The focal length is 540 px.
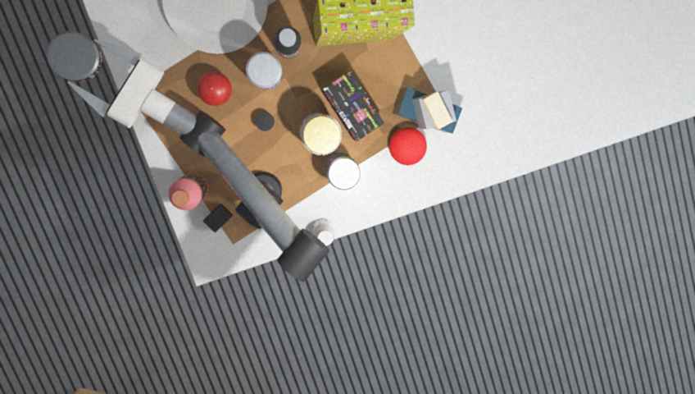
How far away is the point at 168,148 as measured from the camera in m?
1.136

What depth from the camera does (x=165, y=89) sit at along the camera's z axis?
1.116m

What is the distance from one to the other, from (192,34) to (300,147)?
12.31 inches

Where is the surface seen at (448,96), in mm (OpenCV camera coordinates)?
(196, -195, 1053)

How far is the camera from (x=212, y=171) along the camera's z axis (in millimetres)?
1154

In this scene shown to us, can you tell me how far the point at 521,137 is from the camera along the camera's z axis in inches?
47.81

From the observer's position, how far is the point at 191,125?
101.7 cm

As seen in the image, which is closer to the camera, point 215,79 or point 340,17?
point 340,17

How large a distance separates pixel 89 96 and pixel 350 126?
48.6cm

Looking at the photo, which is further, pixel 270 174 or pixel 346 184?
pixel 270 174

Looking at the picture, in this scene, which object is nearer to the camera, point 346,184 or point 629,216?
point 346,184

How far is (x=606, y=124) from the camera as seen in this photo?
4.037 feet

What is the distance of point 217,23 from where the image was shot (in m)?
1.101

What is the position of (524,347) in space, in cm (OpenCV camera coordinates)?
(65.8, 56.0, 202.4)

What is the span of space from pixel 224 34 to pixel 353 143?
345mm

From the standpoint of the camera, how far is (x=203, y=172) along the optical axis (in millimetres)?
1153

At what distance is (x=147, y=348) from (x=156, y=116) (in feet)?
3.748
